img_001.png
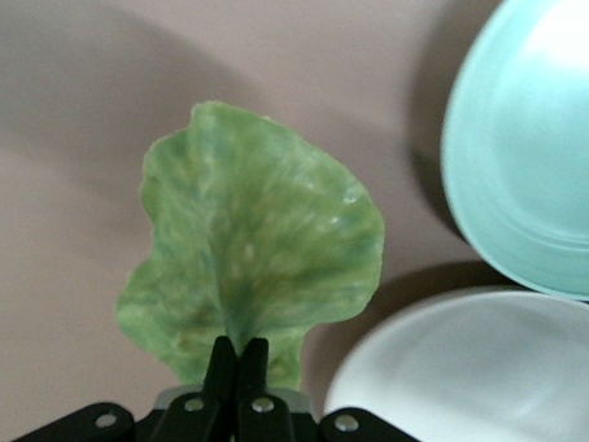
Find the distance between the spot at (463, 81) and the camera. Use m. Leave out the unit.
0.222
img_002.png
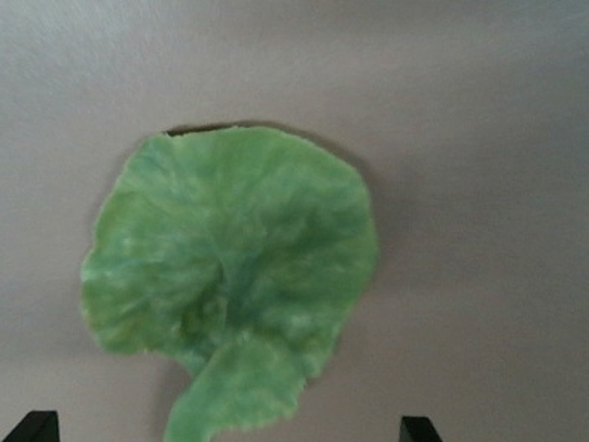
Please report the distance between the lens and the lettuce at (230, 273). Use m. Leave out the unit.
0.222
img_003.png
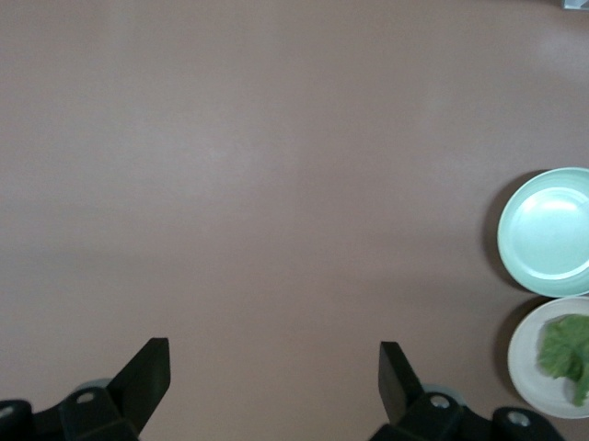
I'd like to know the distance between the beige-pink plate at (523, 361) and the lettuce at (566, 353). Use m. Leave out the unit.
0.068
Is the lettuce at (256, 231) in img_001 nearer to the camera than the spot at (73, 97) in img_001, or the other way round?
lettuce at (256, 231) in img_001
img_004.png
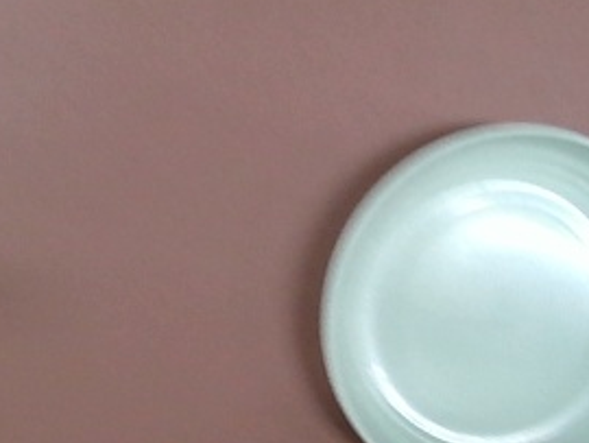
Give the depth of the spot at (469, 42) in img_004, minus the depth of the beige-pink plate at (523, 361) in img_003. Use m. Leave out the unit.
-0.123
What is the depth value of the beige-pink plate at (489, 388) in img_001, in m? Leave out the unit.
0.346
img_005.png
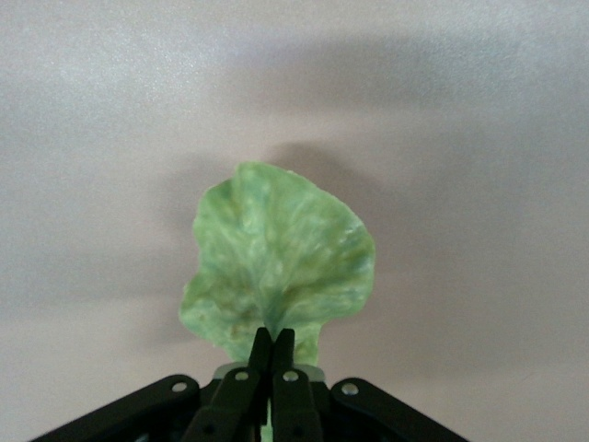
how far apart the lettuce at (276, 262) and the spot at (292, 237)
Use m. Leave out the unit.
0.013
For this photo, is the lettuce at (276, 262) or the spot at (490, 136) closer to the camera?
lettuce at (276, 262)
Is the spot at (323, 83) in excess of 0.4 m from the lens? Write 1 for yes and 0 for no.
0
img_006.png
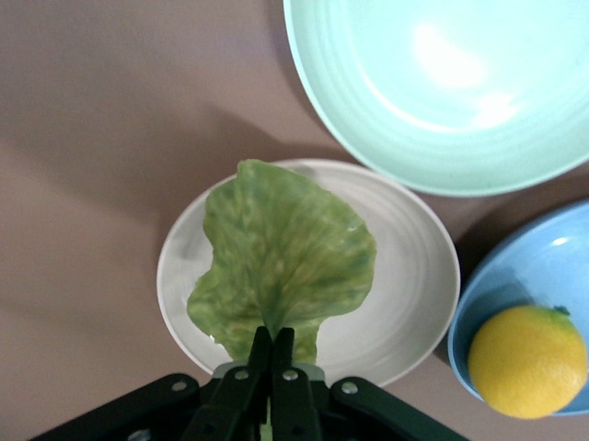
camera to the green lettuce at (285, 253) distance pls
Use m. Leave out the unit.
0.150
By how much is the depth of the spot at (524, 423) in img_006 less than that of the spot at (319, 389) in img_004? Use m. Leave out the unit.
0.123
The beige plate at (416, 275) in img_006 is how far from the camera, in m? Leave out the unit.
0.238
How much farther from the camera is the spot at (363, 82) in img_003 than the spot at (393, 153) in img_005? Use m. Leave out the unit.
0.348
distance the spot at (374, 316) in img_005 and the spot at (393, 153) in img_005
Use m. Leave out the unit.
0.115
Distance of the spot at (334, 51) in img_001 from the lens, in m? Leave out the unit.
0.236
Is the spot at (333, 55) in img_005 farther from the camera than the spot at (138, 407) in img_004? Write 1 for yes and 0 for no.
0
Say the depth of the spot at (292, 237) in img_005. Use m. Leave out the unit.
0.149
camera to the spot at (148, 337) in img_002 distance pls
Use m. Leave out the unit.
0.229
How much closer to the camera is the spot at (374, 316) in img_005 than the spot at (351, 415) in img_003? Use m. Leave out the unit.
0.357
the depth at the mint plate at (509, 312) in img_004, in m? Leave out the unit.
0.456
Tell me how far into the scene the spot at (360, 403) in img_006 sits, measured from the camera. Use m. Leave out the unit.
0.102
